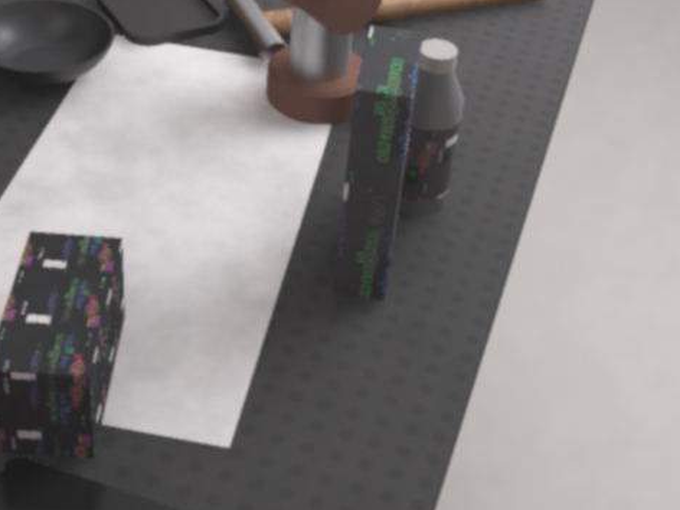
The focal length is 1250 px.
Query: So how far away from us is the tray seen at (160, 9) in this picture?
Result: 124.1 cm.
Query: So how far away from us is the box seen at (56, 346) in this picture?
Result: 77.2 cm.
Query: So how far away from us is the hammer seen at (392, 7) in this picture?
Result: 125.1 cm.
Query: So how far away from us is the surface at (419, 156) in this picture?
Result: 98.8 cm.
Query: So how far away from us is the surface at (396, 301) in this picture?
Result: 94.2 cm.
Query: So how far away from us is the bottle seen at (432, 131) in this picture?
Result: 97.2 cm.
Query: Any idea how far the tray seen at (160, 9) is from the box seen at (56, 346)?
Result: 55.8 cm.
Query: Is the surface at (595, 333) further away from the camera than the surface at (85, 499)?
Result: Yes.
